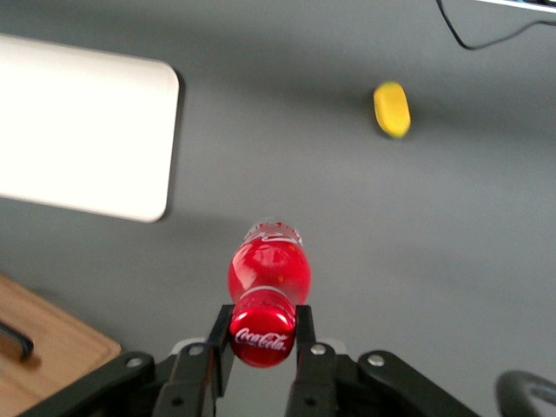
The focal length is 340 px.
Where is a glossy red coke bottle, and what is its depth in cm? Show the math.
Position in the image: (269, 273)
Opposite edges: (230, 293), (307, 293)
Apparent size = 307 − 230 = 77 px
True size ≈ 4.1 cm
Depth = focal length × true size ÷ apparent size = 340 × 4.1 ÷ 77 = 18.1 cm
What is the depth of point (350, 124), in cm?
55.8
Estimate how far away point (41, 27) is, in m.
0.550
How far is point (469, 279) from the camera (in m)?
0.594
